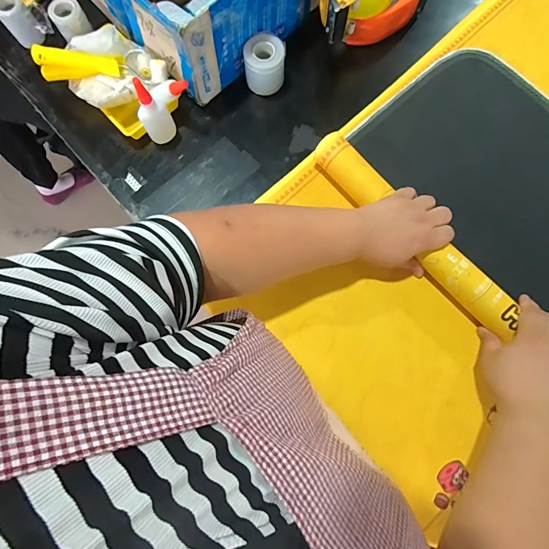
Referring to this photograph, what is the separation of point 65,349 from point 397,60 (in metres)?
0.720

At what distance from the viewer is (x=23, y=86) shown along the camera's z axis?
23.94 inches

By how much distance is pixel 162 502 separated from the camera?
15.3 centimetres

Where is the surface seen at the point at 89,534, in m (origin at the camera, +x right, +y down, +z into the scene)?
(-0.072, 0.101, 0.131)

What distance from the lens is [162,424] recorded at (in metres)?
0.172

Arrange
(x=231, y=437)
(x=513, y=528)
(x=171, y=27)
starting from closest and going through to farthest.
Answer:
(x=231, y=437) → (x=513, y=528) → (x=171, y=27)

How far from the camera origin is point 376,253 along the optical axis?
411mm

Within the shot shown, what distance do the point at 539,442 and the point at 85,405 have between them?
408 mm

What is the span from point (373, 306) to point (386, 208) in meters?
0.137

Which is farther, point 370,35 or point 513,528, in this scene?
point 370,35

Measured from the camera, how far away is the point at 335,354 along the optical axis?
0.446m

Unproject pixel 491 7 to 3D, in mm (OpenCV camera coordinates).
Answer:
(358, -441, 556)

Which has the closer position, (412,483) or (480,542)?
(480,542)

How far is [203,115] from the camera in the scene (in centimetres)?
59.9

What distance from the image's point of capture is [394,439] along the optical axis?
1.392 feet

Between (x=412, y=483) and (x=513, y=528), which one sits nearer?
(x=513, y=528)

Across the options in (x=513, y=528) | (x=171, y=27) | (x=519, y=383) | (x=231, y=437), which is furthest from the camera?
(x=171, y=27)

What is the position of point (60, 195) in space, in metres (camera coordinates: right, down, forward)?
(-0.928, -0.344, 1.464)

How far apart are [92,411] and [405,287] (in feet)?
1.397

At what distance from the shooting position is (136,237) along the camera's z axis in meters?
0.279

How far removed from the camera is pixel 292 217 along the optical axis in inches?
14.00

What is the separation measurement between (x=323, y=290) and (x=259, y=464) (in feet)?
0.964

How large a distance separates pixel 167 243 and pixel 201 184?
1.009 ft
